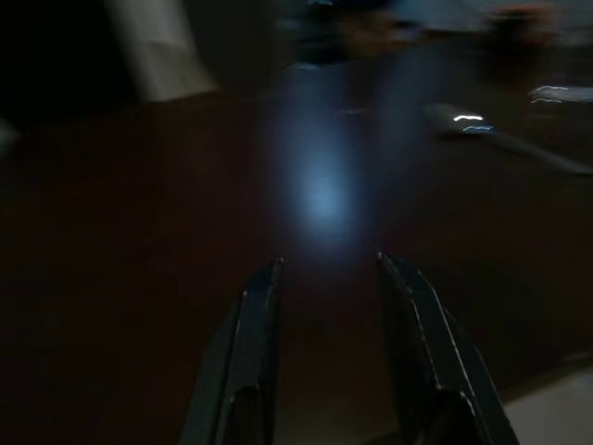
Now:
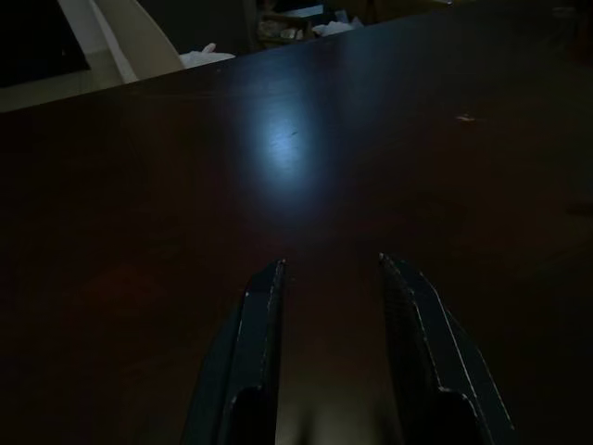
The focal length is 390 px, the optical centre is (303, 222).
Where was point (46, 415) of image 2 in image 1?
[118, 202]
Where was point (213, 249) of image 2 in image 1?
[200, 159]
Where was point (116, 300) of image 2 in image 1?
[151, 175]
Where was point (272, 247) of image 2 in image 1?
[227, 157]
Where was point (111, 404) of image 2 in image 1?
[143, 200]
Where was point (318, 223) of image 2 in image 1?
[253, 150]
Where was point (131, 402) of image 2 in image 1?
[151, 200]
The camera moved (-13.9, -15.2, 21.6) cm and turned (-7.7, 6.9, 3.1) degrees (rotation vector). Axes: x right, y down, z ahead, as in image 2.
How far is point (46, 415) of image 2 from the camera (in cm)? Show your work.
In image 1: (118, 202)
Lens distortion: small
Without the rotation = (118, 202) rotated by (7.7, -6.9, -3.1) degrees = (51, 158)
Shift in y = 158 - 415 = -257 px
Pixels from centre = 158 - 222 = -64 px
Depth = (focal length * move down - pixels from centre * move ahead) / shift = (390 * (-15.2) - (-64) * 21.6) / (-257) = (-5928 - (-1382.4)) / (-257) = -4545.6 / (-257) = 17.7 cm
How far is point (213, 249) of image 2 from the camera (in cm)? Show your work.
In image 1: (200, 159)
Lens distortion: small
Without the rotation = (200, 159) rotated by (7.7, -6.9, -3.1) degrees = (139, 107)
Shift in y = 107 - 249 = -142 px
Pixels from centre = 107 - 222 = -115 px
Depth = (focal length * move down - pixels from centre * move ahead) / shift = (390 * (-15.2) - (-115) * 21.6) / (-142) = (-5928 - (-2484)) / (-142) = -3444 / (-142) = 24.3 cm
